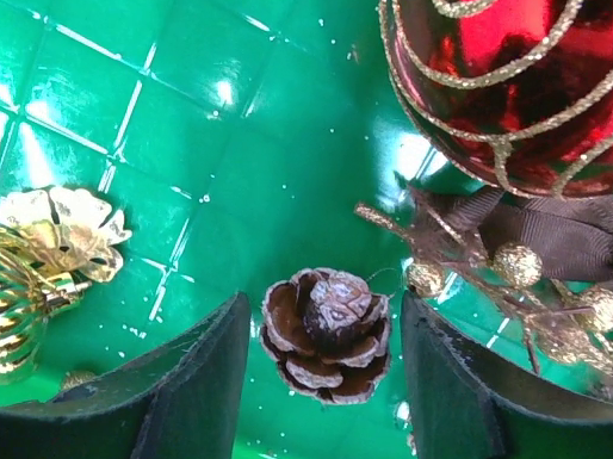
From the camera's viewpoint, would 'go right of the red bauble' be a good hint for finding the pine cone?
No

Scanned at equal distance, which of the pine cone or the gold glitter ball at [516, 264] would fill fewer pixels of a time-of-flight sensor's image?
The gold glitter ball

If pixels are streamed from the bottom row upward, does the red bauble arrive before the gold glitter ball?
No

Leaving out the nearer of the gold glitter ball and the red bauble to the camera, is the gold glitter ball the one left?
Yes

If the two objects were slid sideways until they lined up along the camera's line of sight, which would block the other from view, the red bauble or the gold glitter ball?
The red bauble

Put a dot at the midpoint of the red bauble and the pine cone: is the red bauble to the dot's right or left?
Right

